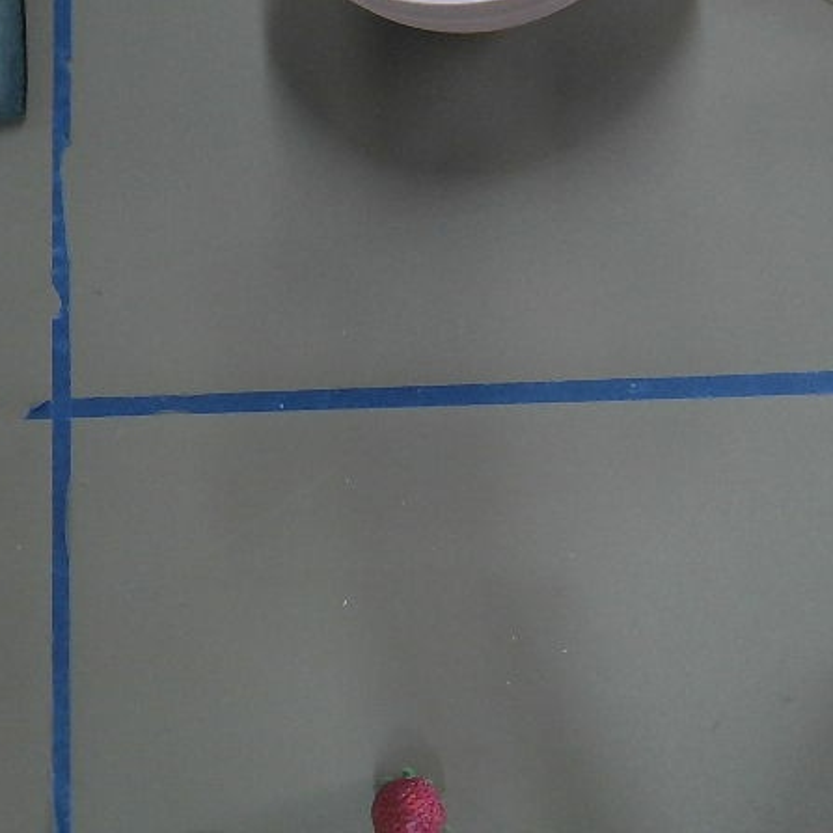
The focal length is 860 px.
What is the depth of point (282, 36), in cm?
42.0
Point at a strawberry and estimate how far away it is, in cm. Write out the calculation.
Pixel: (407, 805)
Edge pixels: (375, 801), (438, 801)
Span in the image = 438 - 375 = 63 px
Real span ≈ 2.8 cm
Distance from the camera = focal length · real span / span in the image = 860 · 2.8 / 63 = 38.2 cm
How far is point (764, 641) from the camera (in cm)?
37.8
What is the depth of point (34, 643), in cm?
42.2
